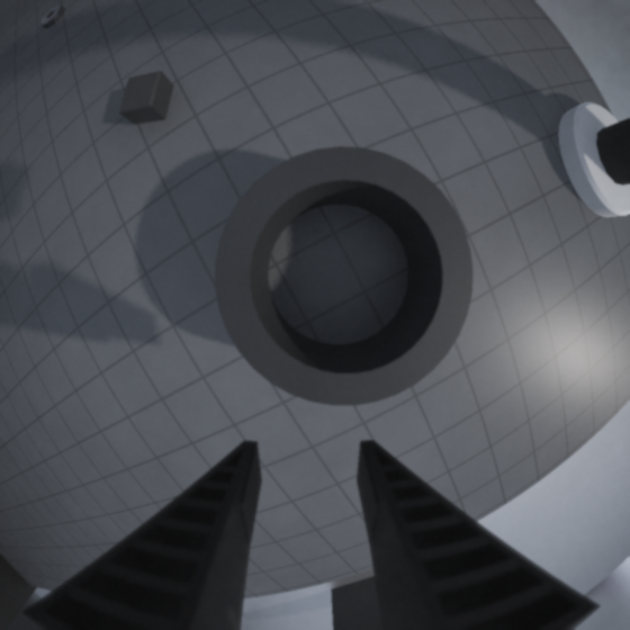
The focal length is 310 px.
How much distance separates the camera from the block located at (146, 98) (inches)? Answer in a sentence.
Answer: The camera is 4.9 in from the block located at (146, 98).
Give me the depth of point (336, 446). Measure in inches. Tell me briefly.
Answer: Close to 7.1 in.
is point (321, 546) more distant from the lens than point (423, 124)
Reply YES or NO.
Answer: YES.
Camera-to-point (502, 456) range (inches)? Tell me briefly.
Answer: 7.2 in from the camera.
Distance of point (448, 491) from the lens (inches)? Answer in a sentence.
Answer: I'd estimate 7.4 in.
